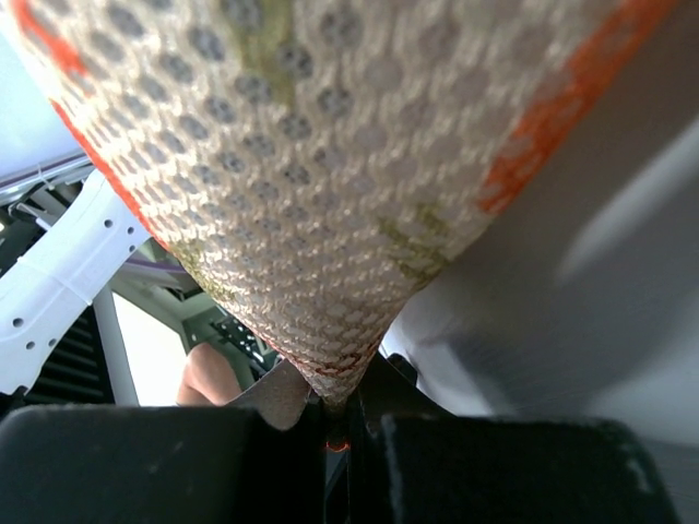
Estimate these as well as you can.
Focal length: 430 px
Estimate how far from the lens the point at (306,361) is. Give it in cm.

7.8

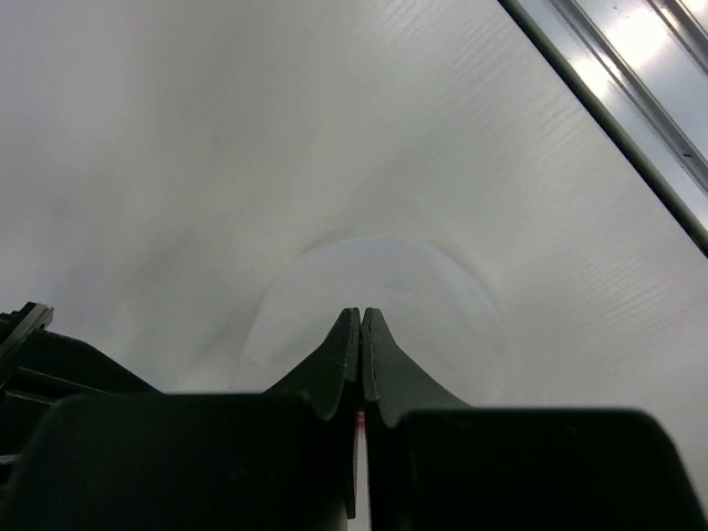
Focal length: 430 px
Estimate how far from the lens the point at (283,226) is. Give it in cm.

28.3

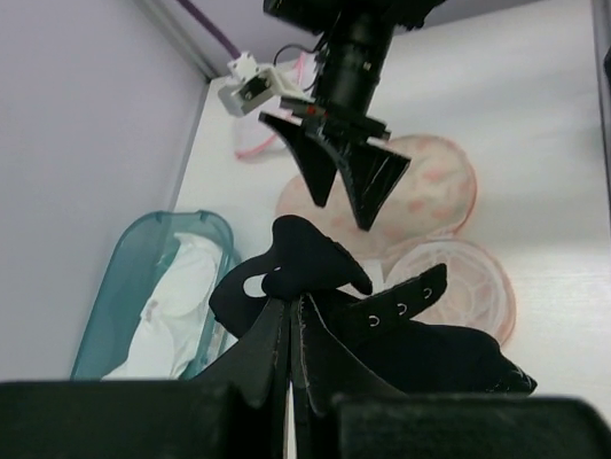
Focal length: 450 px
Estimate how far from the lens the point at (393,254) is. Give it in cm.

62.8

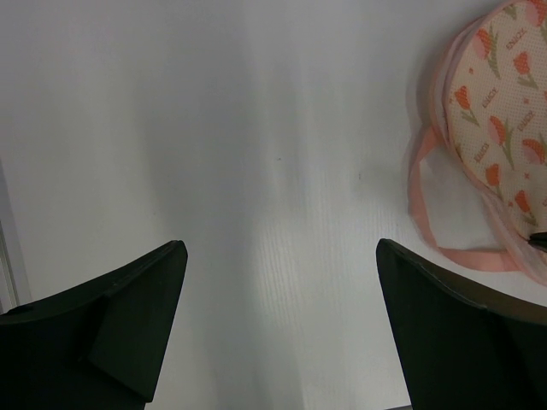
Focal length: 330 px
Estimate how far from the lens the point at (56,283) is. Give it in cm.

33.4

